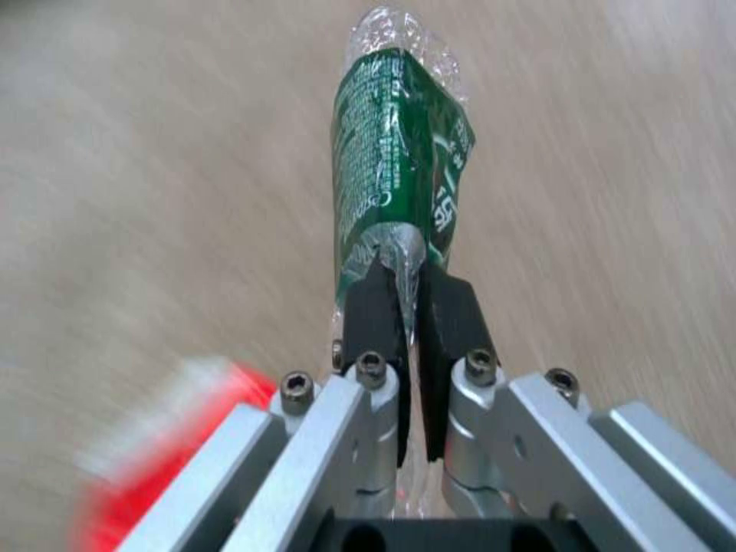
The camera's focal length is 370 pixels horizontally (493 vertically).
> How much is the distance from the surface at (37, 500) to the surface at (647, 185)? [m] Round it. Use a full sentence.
The straight-line distance between the surface at (37, 500) and the surface at (647, 185) is 0.60m.
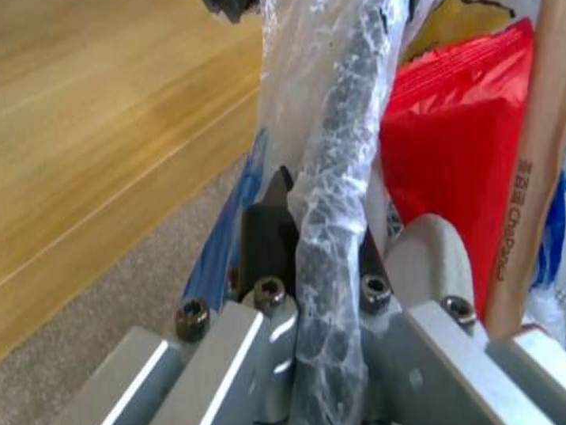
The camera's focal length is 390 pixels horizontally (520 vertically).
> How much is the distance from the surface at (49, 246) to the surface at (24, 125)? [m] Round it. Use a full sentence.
The straight-line distance between the surface at (49, 246) and the surface at (24, 125) is 0.10m.
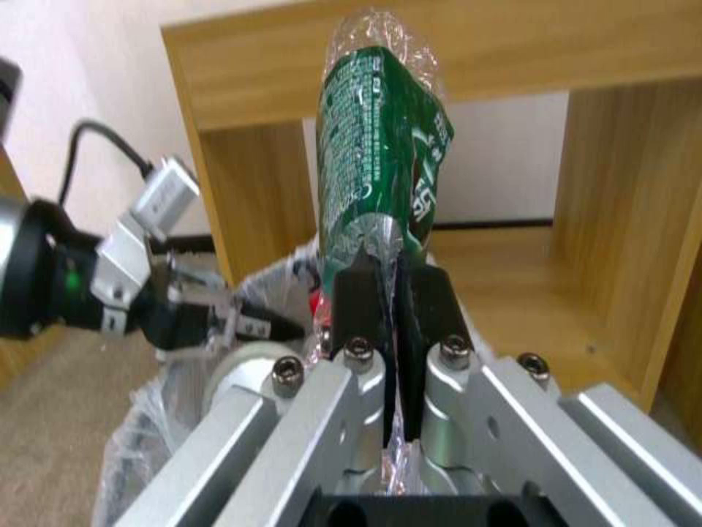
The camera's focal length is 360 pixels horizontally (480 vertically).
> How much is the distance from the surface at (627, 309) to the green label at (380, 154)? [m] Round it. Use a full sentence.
The straight-line distance between the surface at (627, 309) and the green label at (380, 154) is 0.57m.
